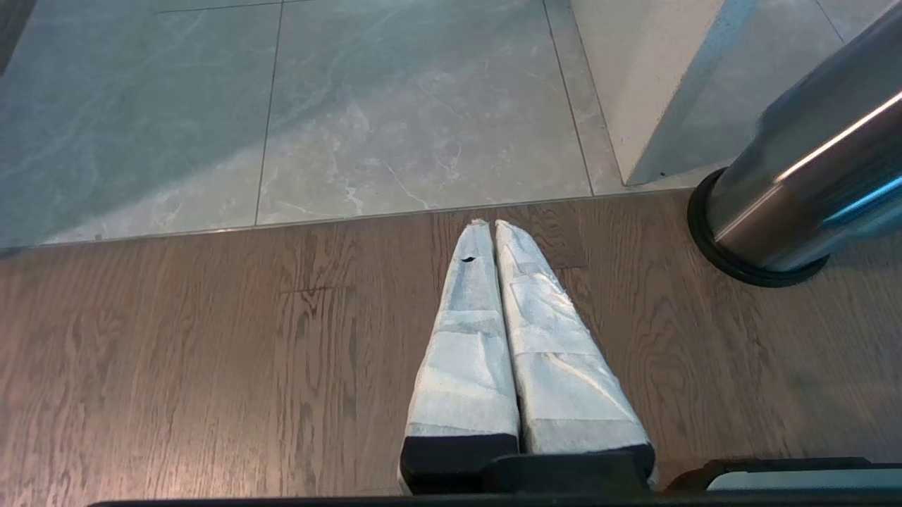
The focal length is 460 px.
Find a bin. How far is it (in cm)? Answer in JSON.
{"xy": [795, 189], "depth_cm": 58.3}
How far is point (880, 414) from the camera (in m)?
0.659
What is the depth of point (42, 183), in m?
0.867
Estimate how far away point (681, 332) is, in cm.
71.5
